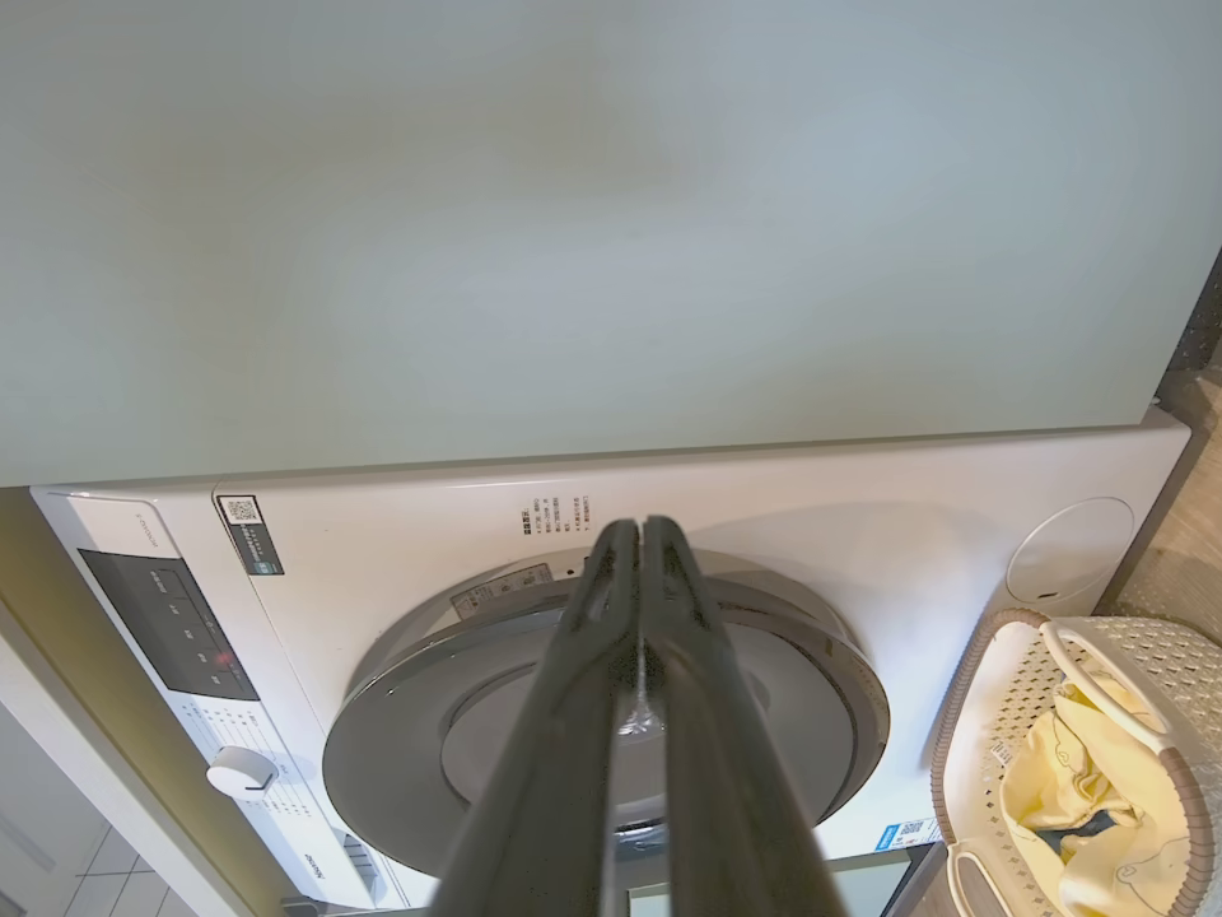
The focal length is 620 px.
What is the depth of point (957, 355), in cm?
38.7
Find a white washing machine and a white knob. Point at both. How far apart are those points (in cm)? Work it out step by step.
White washing machine: pixel (335, 603), depth ≈ 42.6 cm
White knob: pixel (238, 768), depth ≈ 51.4 cm
Difference across the image ≈ 20.7 cm
Depth difference = 51.4 − 42.6 = 8.8 cm
Straight-line distance = √(difference across the image² + depth difference²) = √(20.7² + 8.8²) = 22.5 cm
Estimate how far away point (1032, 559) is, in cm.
49.3
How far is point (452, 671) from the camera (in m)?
0.440
